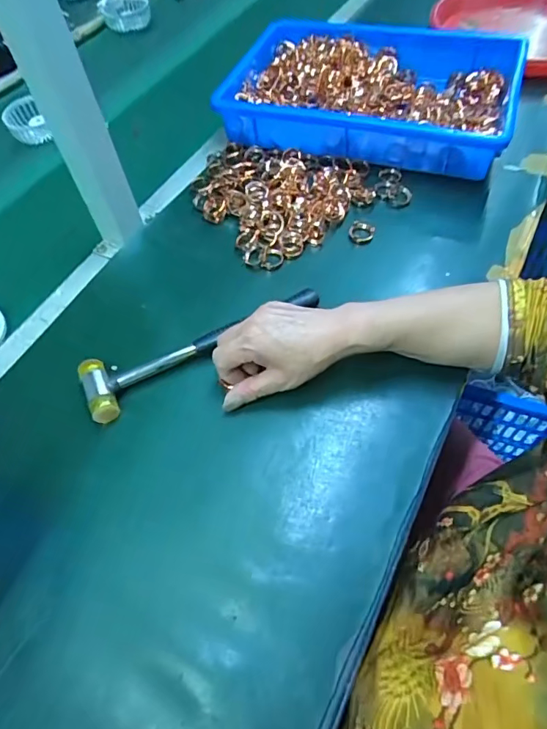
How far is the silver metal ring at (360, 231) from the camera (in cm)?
54.4
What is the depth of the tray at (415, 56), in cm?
66.5
